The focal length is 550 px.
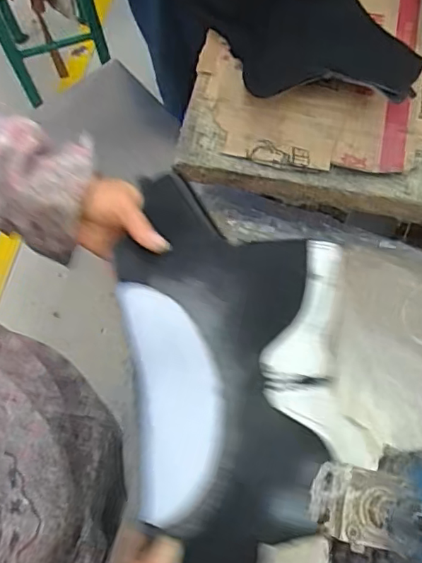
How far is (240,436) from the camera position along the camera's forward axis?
1.464ft

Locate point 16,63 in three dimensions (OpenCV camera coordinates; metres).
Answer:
(-0.456, -0.515, 1.332)

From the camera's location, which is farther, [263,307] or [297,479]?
[263,307]

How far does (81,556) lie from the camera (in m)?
0.582

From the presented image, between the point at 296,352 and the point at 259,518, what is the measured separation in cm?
13.6

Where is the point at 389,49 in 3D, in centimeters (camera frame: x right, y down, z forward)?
(22.1, -28.8, 66.2)

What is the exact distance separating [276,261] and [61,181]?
0.624 feet

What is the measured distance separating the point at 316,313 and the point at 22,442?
26.0cm

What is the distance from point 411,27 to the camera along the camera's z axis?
72.9 centimetres

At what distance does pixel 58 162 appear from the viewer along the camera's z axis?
46.2 cm

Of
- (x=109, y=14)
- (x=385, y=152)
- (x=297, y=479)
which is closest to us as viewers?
(x=297, y=479)

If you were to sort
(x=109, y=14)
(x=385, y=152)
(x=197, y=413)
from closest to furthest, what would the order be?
(x=197, y=413), (x=385, y=152), (x=109, y=14)

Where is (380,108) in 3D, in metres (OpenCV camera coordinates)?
(0.214, -0.218, 0.675)

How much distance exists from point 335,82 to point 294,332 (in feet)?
1.223

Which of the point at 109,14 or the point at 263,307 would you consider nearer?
the point at 263,307

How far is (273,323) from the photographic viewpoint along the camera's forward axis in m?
0.478

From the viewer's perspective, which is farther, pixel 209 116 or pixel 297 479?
pixel 209 116

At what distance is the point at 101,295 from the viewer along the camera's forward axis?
1399 mm

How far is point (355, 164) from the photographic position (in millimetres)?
649

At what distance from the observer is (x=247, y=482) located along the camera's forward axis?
16.86 inches

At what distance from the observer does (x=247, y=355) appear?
1.542 ft

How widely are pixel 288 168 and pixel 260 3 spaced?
23.6cm

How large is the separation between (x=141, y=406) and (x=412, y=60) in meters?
0.517
